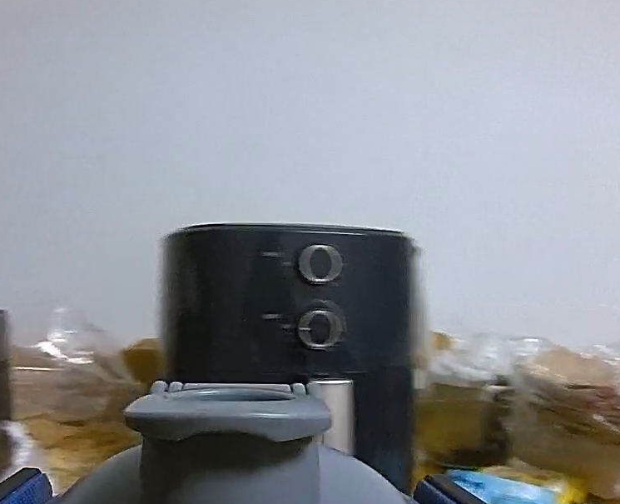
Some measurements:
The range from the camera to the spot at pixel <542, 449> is 60.5 centimetres.
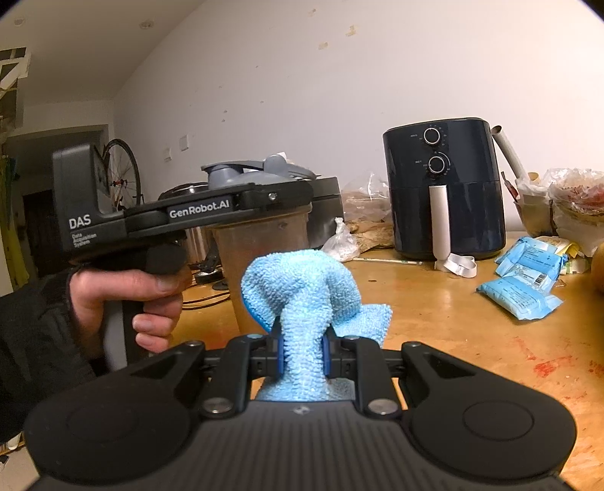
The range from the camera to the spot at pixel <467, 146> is 46.2 centimetres.
